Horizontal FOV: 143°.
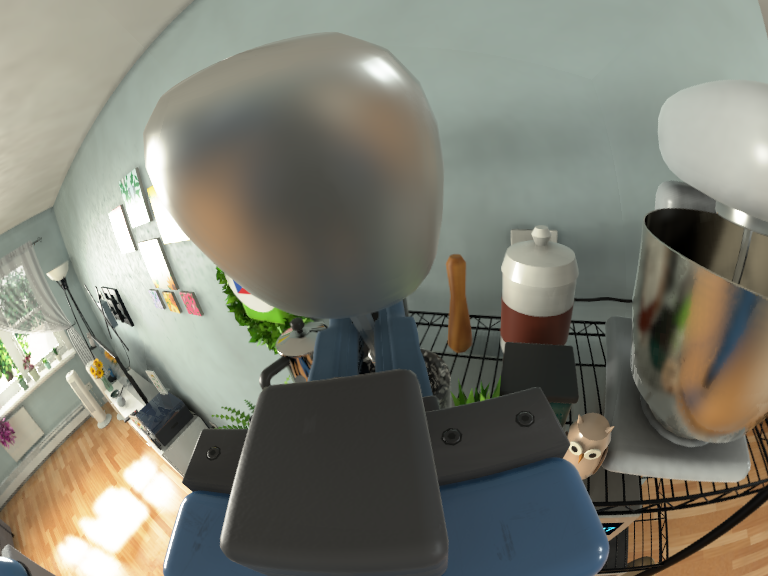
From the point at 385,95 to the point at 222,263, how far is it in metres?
0.048

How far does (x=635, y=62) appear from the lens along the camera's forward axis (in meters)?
0.271

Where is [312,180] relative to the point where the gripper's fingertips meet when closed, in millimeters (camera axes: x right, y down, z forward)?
(-3, -28, -117)

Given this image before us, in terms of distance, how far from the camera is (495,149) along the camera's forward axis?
1.469ft

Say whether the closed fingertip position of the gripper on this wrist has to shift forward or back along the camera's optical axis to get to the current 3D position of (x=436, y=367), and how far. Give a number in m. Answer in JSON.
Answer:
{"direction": "forward", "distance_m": 0.167}

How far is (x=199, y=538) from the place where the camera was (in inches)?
1.66

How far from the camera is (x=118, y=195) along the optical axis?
3.324ft

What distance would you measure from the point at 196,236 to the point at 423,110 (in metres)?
0.045

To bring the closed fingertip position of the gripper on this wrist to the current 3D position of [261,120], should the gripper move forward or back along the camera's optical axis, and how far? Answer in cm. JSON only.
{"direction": "back", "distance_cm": 12.6}

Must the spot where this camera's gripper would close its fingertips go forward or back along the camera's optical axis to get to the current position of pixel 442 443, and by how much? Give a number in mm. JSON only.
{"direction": "back", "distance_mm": 96}

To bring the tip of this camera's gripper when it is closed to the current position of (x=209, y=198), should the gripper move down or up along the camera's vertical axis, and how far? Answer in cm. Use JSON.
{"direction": "up", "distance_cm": 2.6}

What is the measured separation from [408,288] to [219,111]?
0.065 m

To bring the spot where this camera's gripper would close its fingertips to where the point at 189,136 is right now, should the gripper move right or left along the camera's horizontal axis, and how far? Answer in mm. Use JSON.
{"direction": "left", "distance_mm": 18}

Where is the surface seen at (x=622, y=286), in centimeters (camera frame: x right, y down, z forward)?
(44.5, -0.3, 45.5)

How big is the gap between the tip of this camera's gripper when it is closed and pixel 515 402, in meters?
0.100

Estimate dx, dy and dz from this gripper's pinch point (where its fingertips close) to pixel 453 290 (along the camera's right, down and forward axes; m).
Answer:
(0.104, -0.009, 0.266)

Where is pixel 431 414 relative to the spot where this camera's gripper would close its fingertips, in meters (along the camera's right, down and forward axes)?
(0.018, 0.018, -0.089)

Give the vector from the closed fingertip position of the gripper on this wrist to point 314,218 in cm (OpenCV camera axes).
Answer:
(-0.4, -2.4, -11.0)

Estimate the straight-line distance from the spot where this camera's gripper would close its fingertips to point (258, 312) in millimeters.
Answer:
754

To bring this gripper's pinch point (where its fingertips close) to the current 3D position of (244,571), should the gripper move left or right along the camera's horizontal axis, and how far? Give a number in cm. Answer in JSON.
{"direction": "left", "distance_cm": 2.0}
